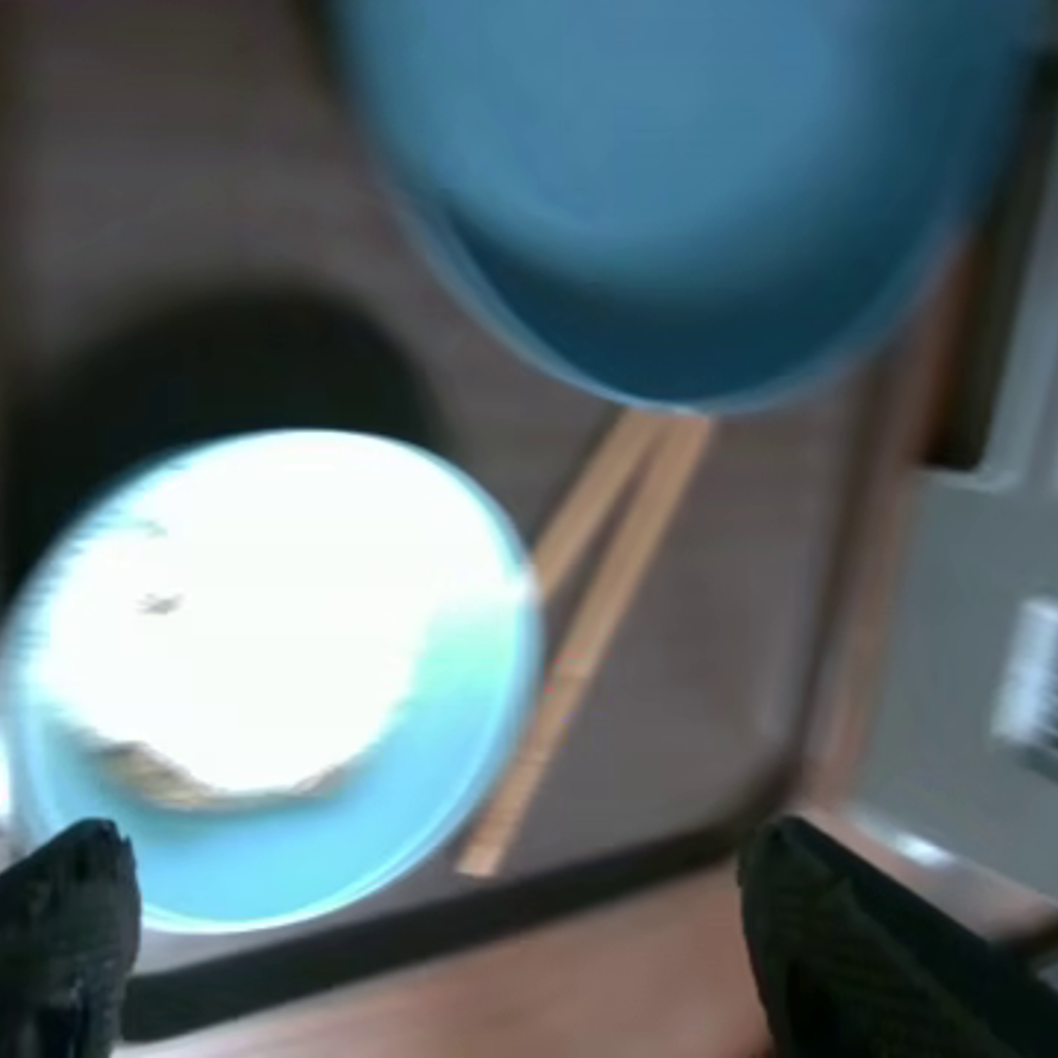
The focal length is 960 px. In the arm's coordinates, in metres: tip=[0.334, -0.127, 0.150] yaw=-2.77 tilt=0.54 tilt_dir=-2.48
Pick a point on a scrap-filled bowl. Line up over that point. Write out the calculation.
Scrap-filled bowl: at (271, 630)
Going straight down, the gripper lands at: (114, 514)
Offset right in the picture ≈ 0.037 m
Offset up in the picture ≈ -0.036 m
Picture right, in the arm's axes = (cos(yaw), sin(yaw)) = (cos(-2.77), sin(-2.77)) = (-0.932, -0.363)
Picture up, in the arm's axes = (-sin(yaw), cos(yaw)) = (0.363, -0.932)
Move = offset right × picture right + offset up × picture up = 0.037 × (-0.932, -0.363) + (-0.036) × (0.363, -0.932) = (-0.048, 0.020) m
New position = tip + move = (0.334, -0.127) + (-0.048, 0.020) = (0.286, -0.107) m
Distance to move = √((-0.048)² + 0.020²) = 0.052 m
Lined up to begin with (within 0.02 m)? 0.052 ≥ 0.02, so no
